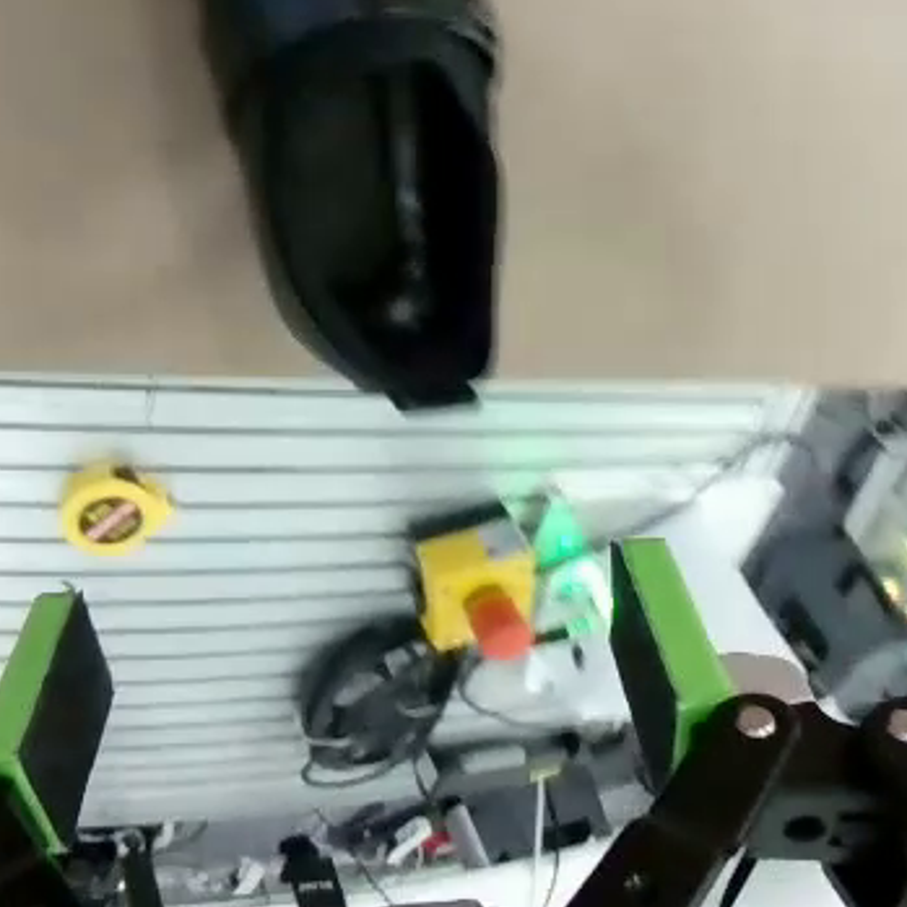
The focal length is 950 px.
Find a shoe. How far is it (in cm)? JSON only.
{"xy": [339, 50], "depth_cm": 21.0}
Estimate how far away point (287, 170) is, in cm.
23.3
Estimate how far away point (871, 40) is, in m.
0.37
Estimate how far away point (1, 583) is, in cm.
58.0
